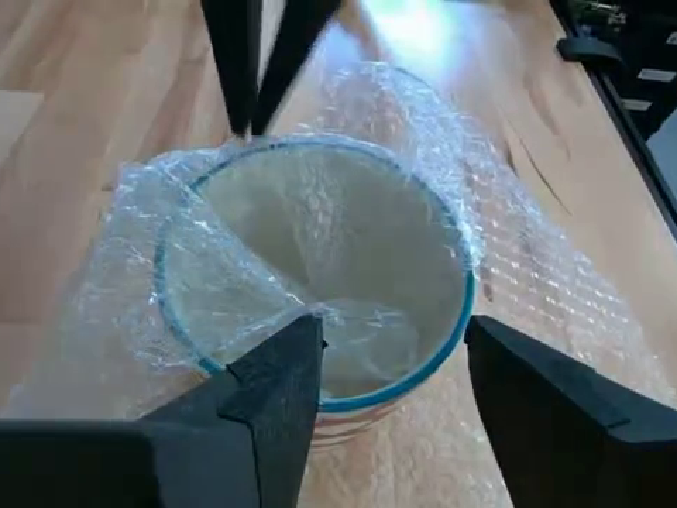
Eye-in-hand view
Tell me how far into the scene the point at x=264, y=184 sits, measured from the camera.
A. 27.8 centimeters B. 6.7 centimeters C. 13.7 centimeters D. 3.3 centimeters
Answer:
C
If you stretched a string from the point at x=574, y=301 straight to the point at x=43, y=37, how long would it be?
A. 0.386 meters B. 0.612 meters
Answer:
A
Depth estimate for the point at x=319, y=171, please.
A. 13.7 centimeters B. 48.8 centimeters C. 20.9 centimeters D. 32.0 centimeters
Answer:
A
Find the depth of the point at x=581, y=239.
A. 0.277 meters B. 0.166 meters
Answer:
A
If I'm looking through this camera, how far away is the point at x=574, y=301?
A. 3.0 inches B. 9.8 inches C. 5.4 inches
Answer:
B
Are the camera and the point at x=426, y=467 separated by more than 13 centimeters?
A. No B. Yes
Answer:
B
